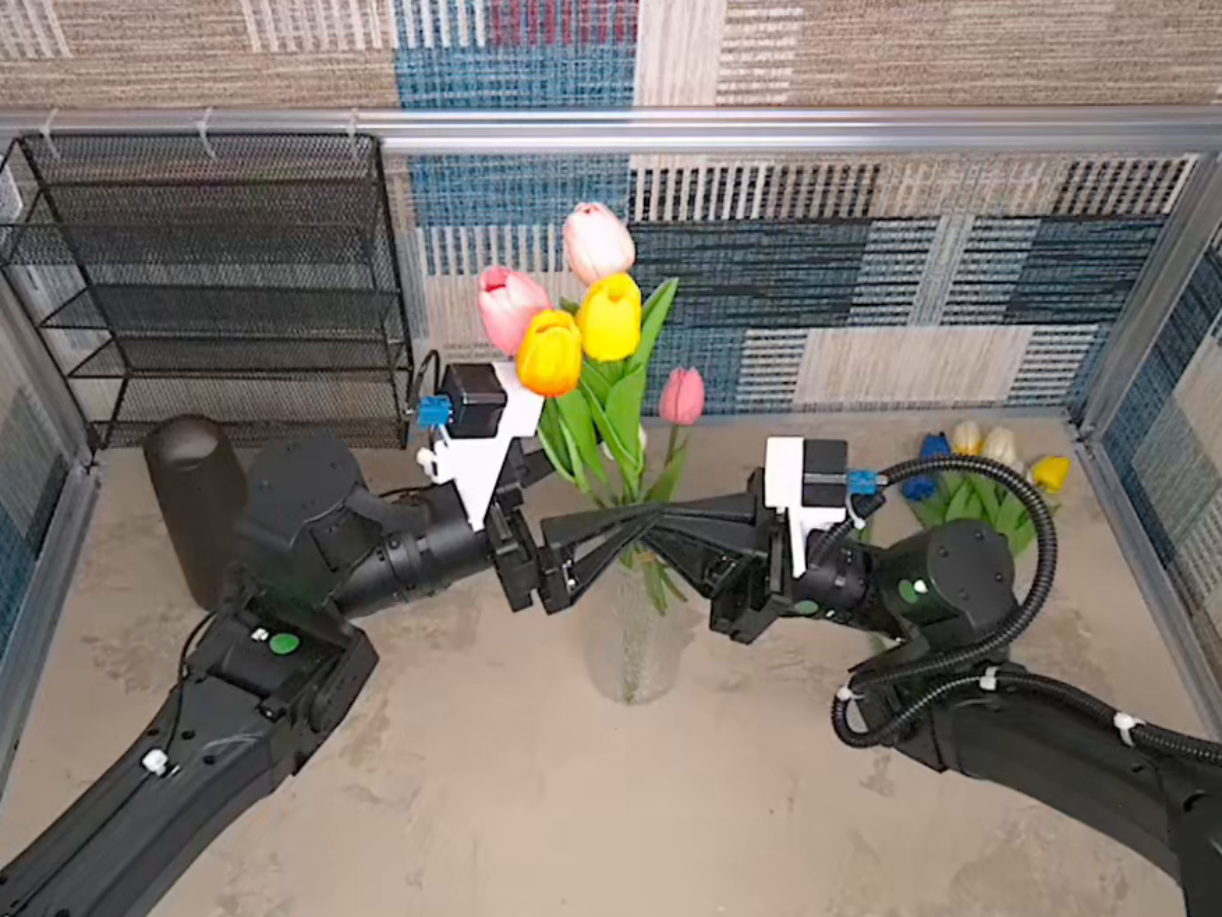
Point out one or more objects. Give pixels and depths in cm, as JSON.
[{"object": "aluminium frame crossbar", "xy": [1221, 130], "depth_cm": 99.2}, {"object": "black wire shelf rack", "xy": [245, 284], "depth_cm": 113.0}]
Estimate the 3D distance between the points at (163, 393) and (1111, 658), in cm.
105.0
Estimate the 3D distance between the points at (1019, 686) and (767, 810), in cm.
35.9
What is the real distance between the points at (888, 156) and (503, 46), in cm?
39.2
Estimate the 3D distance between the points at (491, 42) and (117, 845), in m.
0.74
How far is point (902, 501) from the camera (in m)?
1.17
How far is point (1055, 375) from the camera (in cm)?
125.6
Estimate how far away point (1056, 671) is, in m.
1.04
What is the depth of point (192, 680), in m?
0.55
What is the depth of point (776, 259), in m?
1.13
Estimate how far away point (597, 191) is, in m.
1.06
